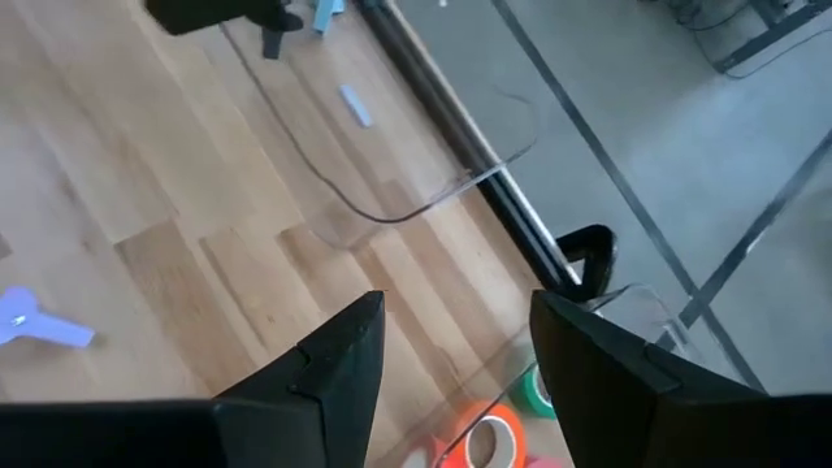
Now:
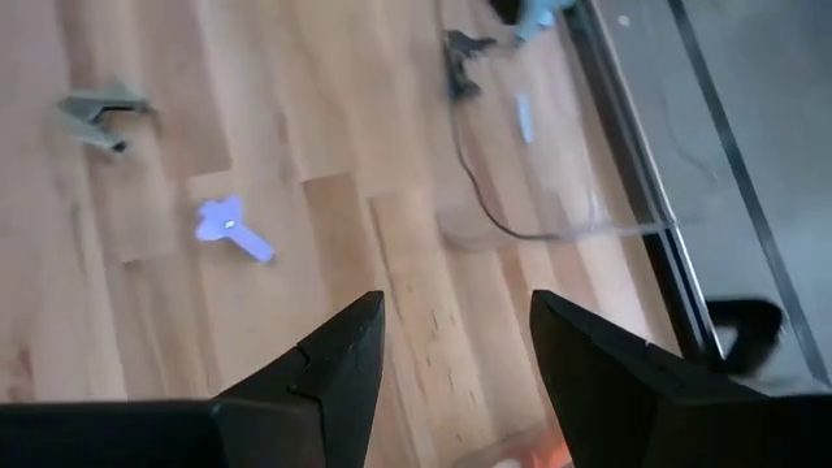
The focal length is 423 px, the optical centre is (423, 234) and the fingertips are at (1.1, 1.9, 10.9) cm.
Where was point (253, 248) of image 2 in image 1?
[65, 336]
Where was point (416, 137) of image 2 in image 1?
[238, 161]
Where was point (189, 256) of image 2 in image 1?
out of view
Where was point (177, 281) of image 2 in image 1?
out of view
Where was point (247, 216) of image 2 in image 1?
[47, 303]
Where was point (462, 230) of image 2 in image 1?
[311, 244]
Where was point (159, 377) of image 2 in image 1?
out of view
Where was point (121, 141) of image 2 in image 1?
out of view
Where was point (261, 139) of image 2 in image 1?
[46, 211]
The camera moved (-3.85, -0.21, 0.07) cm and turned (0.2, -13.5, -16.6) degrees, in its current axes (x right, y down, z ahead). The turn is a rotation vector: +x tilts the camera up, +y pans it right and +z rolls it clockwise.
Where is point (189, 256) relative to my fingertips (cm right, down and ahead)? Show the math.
Match in image 1: out of view, so can't triangulate
Estimated depth ~ 27.9 cm
Right of the camera ~ -15.6 cm
Down from the camera ~ 1.5 cm
Offset = (right, down, depth) - fingertips = (-15.6, 1.5, 27.9) - (1.1, 1.9, 10.9) = (-16.7, -0.4, 17.0) cm
If I closed now, would that point be between the fingertips? no
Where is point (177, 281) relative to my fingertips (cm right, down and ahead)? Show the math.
Match in image 1: out of view, so can't triangulate
Estimated depth ~ 27.4 cm
Right of the camera ~ -16.1 cm
Down from the camera ~ 3.1 cm
Offset = (right, down, depth) - fingertips = (-16.1, 3.1, 27.4) - (1.1, 1.9, 10.9) = (-17.2, 1.2, 16.5) cm
If I closed now, would that point be between the fingertips? no
